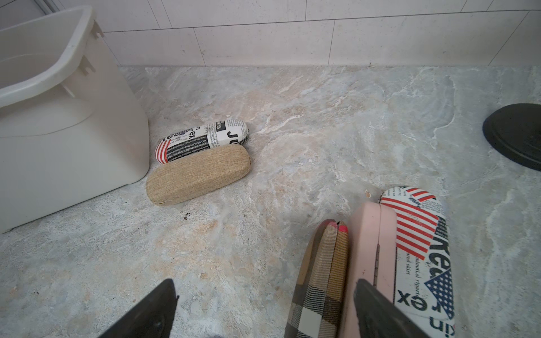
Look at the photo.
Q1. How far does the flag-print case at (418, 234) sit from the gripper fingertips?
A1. 19.2cm

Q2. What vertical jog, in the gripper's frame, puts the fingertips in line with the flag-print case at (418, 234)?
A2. down by 4.8cm

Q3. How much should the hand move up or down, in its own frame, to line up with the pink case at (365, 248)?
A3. down by 3.7cm

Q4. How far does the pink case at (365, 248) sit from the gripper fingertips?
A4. 11.5cm

